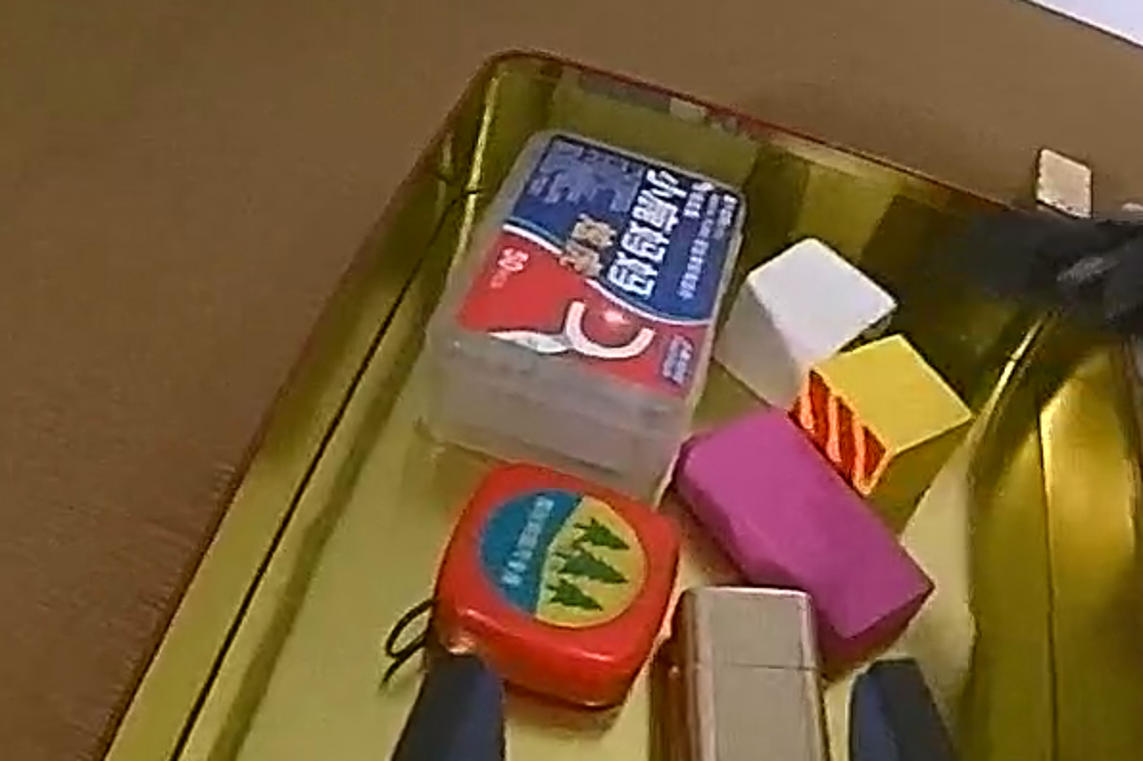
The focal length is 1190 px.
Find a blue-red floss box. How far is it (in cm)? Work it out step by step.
Position in the image: (583, 331)
Endpoints: (461, 274), (714, 349)
Size in pixels = √((714 − 461)² + (349 − 274)²) = 264 px
Actual size ≈ 5.8 cm
Depth = focal length × actual size ÷ size in pixels = 1190 × 5.8 ÷ 264 = 26.1 cm
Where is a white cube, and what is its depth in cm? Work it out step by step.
Position in the image: (809, 312)
Endpoints: (734, 380), (851, 263)
Size in pixels = √((851 − 734)² + (380 − 263)²) = 165 px
Actual size ≈ 4.2 cm
Depth = focal length × actual size ÷ size in pixels = 1190 × 4.2 ÷ 165 = 30.3 cm
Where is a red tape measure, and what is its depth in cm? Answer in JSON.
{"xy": [554, 577], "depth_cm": 22.9}
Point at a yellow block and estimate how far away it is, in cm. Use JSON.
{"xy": [896, 416], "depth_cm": 27.0}
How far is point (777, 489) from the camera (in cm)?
26.4
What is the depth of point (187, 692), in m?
0.196
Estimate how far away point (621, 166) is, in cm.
30.1
